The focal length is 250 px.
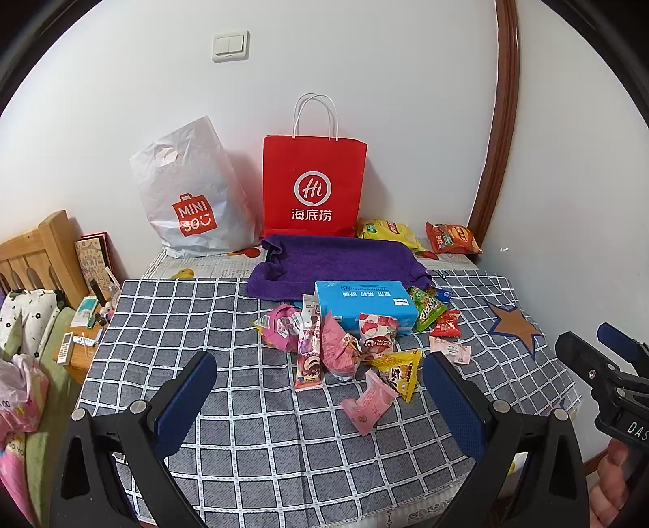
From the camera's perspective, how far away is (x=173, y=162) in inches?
15.25

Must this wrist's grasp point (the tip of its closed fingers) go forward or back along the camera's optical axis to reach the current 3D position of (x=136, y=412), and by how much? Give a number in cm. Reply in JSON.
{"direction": "back", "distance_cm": 7.4}

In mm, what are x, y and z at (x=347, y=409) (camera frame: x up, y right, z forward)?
(-146, 32, 259)

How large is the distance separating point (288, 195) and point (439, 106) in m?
0.505

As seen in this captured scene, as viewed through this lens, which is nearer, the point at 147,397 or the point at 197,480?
the point at 197,480

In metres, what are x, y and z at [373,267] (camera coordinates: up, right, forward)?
(0.034, 0.123, 0.563)

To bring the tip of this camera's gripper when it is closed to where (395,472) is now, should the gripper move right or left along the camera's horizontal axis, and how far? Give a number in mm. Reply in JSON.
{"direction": "right", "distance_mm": 86}

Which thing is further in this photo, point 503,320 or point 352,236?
point 352,236

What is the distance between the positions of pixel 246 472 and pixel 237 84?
72.5 cm

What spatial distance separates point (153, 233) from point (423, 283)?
761mm

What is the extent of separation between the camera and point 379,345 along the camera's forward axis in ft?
1.139

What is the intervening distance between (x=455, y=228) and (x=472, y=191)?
15.6cm

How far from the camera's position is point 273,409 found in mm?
268

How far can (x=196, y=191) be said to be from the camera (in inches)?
17.77

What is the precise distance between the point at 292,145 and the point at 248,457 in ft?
1.801

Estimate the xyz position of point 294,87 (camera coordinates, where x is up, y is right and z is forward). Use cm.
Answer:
(46.5, -6.1, 46.2)

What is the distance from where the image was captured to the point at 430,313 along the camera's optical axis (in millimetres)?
410

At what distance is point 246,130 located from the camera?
51.4 centimetres

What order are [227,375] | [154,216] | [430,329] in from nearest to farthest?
1. [227,375]
2. [430,329]
3. [154,216]

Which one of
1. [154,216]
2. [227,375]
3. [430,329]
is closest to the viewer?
[227,375]

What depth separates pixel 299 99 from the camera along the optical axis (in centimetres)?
48.5

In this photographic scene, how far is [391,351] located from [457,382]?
0.290 metres

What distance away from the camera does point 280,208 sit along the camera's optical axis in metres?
0.562

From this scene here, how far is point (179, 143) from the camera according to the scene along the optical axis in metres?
0.363

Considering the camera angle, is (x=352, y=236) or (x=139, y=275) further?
(x=139, y=275)

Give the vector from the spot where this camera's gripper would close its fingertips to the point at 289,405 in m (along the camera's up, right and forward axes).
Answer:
(-0.116, -0.037, 0.146)

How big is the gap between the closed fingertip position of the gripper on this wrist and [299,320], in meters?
0.190
